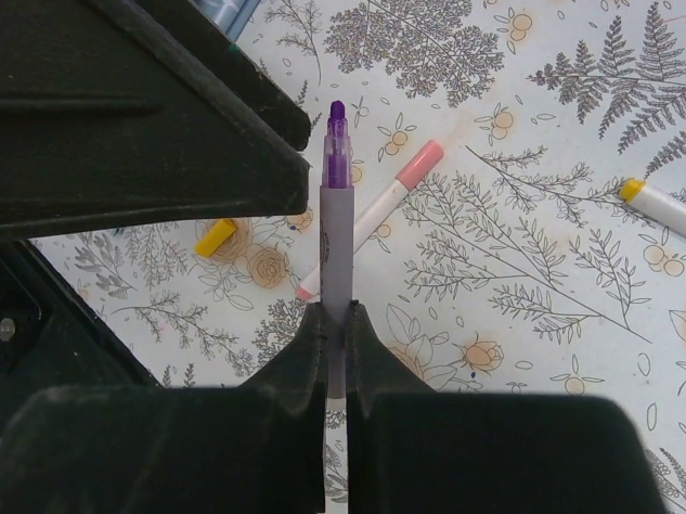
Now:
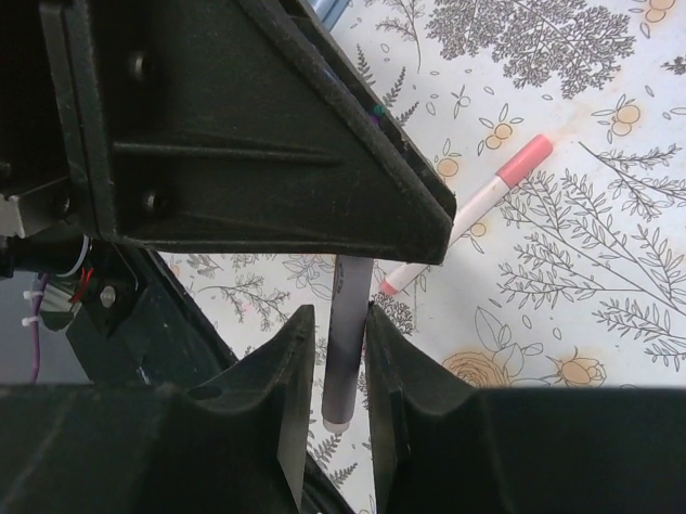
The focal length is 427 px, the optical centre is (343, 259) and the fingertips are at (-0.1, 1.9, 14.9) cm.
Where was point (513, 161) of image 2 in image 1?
[409, 165]
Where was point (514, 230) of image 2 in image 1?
[415, 229]
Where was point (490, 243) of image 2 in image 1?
[395, 243]
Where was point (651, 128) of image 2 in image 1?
[523, 132]
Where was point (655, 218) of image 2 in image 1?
[532, 210]
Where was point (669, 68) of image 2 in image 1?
[532, 80]
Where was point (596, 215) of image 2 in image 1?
[484, 210]
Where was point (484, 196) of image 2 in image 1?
[386, 199]
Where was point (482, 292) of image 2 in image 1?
[392, 289]
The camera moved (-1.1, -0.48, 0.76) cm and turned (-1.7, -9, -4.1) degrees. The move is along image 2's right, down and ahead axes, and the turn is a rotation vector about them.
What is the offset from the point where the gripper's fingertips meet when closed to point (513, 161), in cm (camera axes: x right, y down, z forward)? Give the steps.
Same point in image 1: (409, 165)
Lens distortion: small
Corrected for the turn = (409, 165) rotated by (1.7, 9, 4.1) degrees = (488, 155)
Parallax in x = 488 - 513 = -25 px
Pixels from centre = 488 - 343 = 145 px
Depth = (focal length · move right - pixels from centre · move ahead) / parallax = (427 · (-1.1) - 145 · 0.76) / (-25) = (-469.7 - 110.2) / (-25) = -579.9 / (-25) = 23.2 cm
Right of the camera = (x - centre x) · depth / focal length = (513 - 343) · 23.2 / 427 = 9.2 cm
Down from the camera = (y - centre y) · depth / focal length = (161 - 259) · 23.2 / 427 = -5.3 cm
Offset = (right, down, depth) - fingertips = (9.2, -5.3, 23.2) - (-0.1, 1.9, 14.9) = (9.3, -7.2, 8.3) cm
Between the fingers? no
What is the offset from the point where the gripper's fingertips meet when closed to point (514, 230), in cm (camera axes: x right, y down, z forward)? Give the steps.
Same point in image 1: (415, 229)
Lens distortion: small
Corrected for the turn = (415, 229) rotated by (1.7, 9, 4.1) degrees = (489, 223)
Parallax in x = 489 - 514 = -25 px
Pixels from centre = 489 - 343 = 146 px
Depth = (focal length · move right - pixels from centre · move ahead) / parallax = (427 · (-1.1) - 146 · 0.76) / (-25) = (-469.7 - 110.96) / (-25) = -580.66 / (-25) = 23.2 cm
Right of the camera = (x - centre x) · depth / focal length = (514 - 343) · 23.2 / 427 = 9.3 cm
Down from the camera = (y - centre y) · depth / focal length = (230 - 259) · 23.2 / 427 = -1.6 cm
Offset = (right, down, depth) - fingertips = (9.3, -1.6, 23.2) - (-0.1, 1.9, 14.9) = (9.4, -3.5, 8.3) cm
Between the fingers? no
